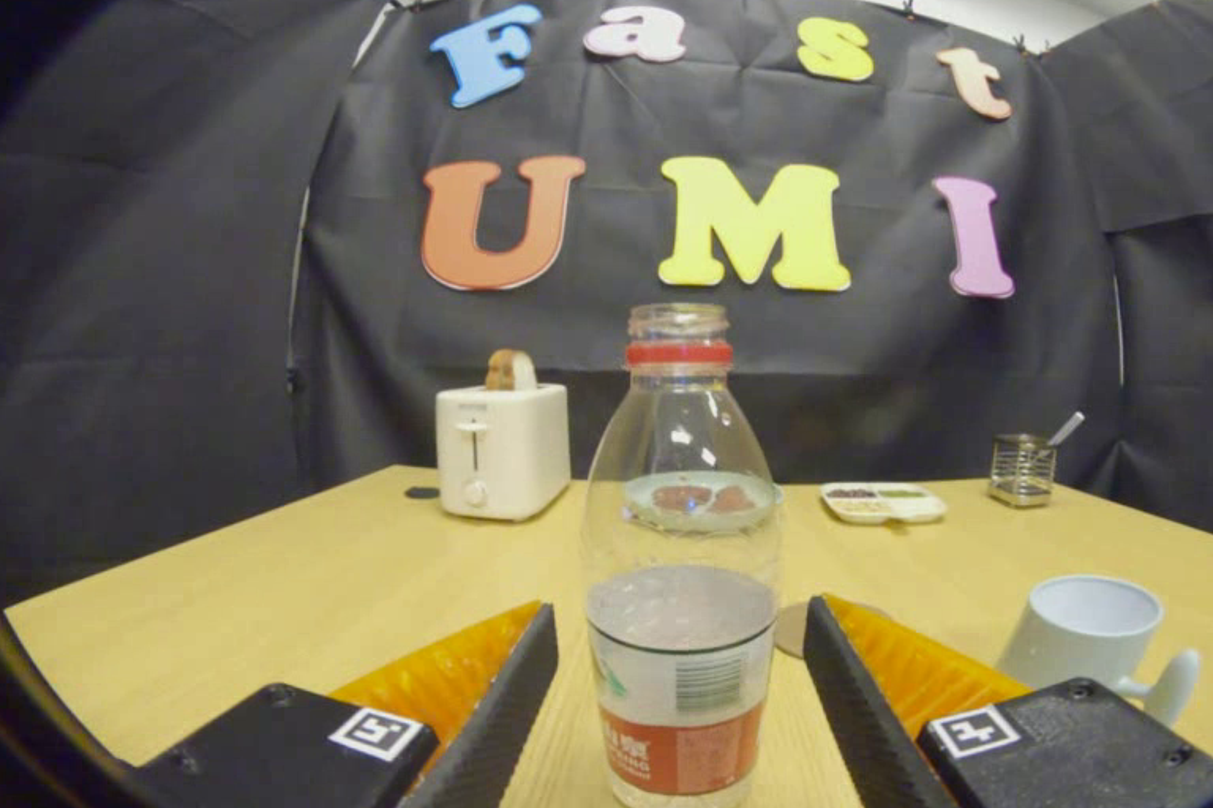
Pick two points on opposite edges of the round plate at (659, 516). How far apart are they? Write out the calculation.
Actual size ≈ 4.6 cm
Edge pixels: (626, 501), (779, 501)
Size in pixels = 779 − 626 = 153 px
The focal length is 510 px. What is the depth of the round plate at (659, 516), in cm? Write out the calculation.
Distance from the camera = focal length × actual size / size in pixels = 510 × 4.6 / 153 = 15.3 cm
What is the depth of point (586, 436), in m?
0.881
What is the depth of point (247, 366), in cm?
69.5
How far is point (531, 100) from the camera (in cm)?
87.3
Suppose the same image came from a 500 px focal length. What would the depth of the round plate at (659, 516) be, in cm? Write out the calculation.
Distance from the camera = focal length × actual size / size in pixels = 500 × 4.6 / 153 = 15.0 cm
